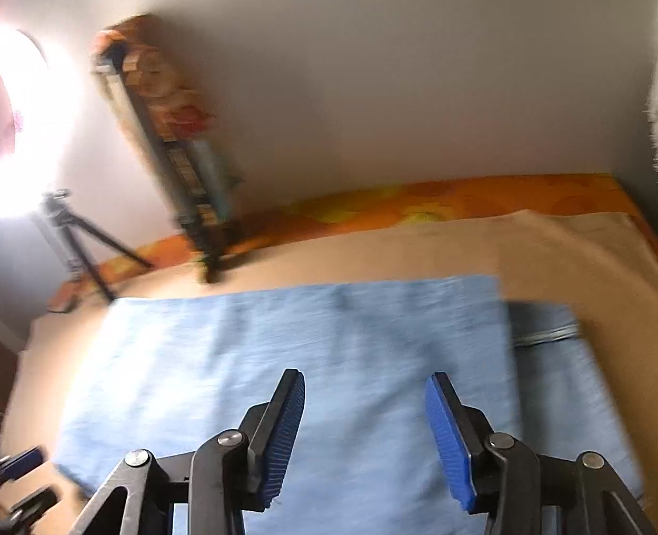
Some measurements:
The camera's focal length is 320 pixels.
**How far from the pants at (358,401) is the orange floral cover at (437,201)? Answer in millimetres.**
Approximately 241 mm.

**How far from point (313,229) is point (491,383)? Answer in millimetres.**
Approximately 260 mm.

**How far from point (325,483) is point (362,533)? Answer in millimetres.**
Approximately 40 mm.

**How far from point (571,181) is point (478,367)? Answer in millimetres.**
Approximately 287 mm.

